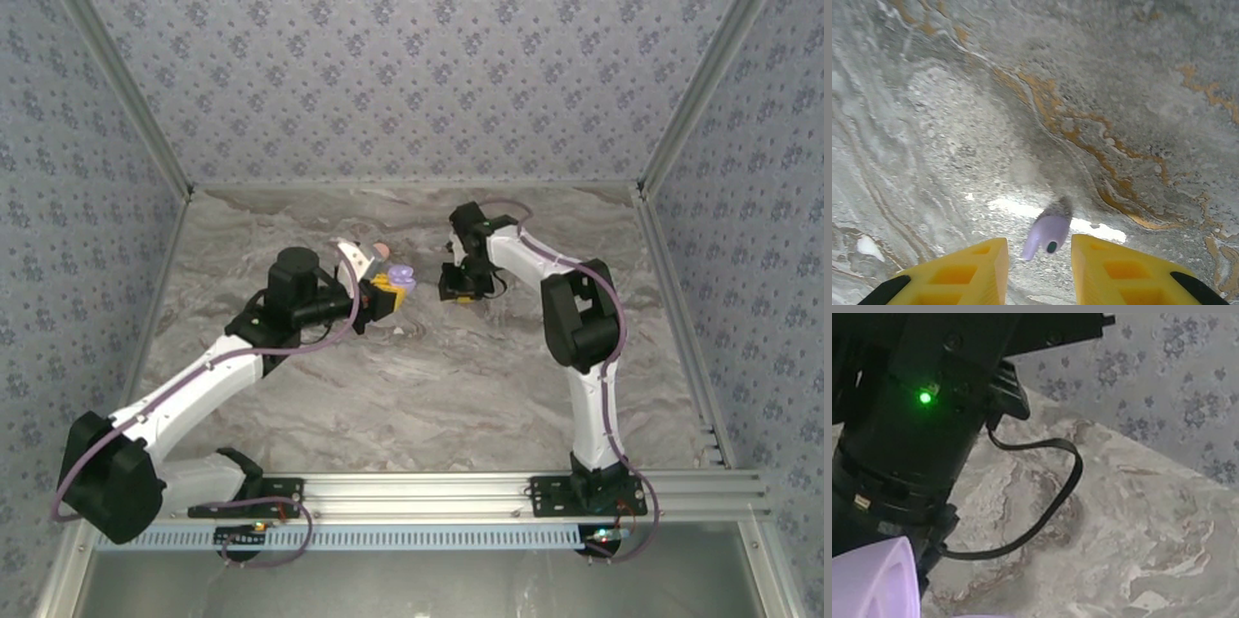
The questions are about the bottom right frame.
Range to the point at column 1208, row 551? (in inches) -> 22.2
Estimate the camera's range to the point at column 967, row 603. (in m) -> 0.427
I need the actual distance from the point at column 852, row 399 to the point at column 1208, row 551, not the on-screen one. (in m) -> 0.412
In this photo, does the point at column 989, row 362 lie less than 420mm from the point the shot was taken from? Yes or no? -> yes
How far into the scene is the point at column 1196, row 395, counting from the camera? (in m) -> 0.722
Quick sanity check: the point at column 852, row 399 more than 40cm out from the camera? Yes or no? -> no
